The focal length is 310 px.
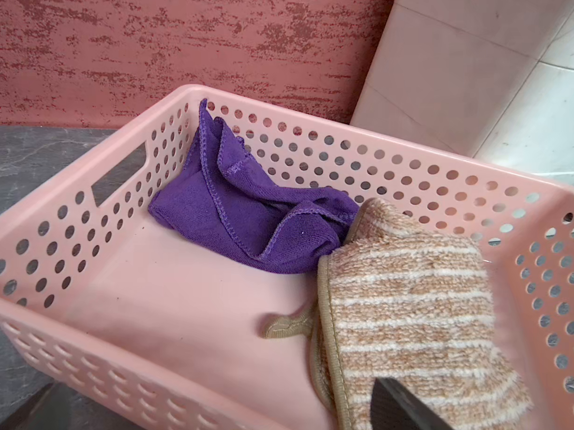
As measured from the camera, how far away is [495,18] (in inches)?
10.84

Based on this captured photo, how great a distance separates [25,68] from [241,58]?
0.262 metres

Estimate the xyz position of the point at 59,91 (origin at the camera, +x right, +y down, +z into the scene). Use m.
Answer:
(-0.284, -0.146, 0.345)

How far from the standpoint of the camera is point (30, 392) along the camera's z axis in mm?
153

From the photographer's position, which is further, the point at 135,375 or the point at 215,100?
the point at 215,100

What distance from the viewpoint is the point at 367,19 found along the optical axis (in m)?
0.413

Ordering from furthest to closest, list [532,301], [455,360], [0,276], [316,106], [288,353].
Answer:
[316,106]
[532,301]
[288,353]
[455,360]
[0,276]

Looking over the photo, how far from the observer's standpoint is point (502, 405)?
19.6 centimetres

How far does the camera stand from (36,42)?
0.308m

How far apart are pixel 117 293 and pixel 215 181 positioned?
11.8 centimetres

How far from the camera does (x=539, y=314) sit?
0.268 metres

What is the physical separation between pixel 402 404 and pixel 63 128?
1.353ft

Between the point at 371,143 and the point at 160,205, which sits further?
the point at 371,143

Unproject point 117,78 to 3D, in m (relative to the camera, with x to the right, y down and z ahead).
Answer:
(-0.213, -0.160, 0.360)

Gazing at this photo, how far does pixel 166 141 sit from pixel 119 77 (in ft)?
0.558

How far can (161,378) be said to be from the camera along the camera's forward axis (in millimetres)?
103

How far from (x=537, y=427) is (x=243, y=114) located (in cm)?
29.7

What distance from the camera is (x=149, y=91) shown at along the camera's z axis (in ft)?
1.249

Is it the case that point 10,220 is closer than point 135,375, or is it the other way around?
point 135,375

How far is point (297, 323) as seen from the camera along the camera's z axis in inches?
8.78

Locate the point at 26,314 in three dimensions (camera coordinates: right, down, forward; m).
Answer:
(-0.101, 0.036, 0.104)

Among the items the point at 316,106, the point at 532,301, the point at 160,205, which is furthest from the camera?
the point at 316,106

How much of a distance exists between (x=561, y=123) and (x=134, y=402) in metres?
0.340
